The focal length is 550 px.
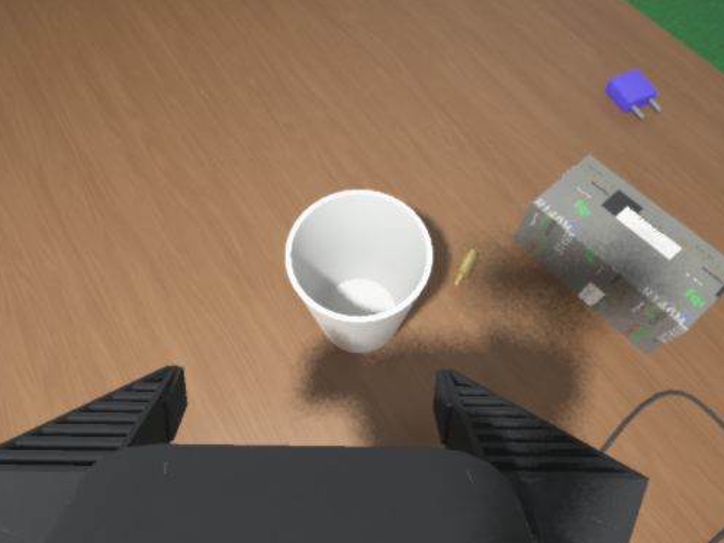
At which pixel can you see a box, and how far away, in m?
[624,254], 0.400 m

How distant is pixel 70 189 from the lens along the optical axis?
496 millimetres

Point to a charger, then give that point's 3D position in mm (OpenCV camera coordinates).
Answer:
(631, 92), at (249, -166, 517)

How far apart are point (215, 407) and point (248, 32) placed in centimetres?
39.2

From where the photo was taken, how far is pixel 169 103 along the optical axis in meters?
0.537

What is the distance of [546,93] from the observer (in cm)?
53.9

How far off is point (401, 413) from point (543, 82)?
352mm

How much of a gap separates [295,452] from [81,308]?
0.409 meters

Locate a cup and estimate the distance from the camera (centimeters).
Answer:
(359, 266), 43.7 centimeters

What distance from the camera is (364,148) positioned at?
1.683 feet

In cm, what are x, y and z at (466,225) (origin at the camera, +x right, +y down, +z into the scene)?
(9.0, -4.0, 47.9)

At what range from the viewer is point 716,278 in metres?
0.392

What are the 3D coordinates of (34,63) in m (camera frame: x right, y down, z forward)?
(-0.346, -0.220, 0.561)

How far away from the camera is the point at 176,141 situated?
0.518m

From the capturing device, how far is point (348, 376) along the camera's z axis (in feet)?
1.393

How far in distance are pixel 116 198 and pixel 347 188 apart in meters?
0.210

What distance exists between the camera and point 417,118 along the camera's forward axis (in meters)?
0.527

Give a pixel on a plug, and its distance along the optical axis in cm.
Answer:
(465, 266), 44.9 cm
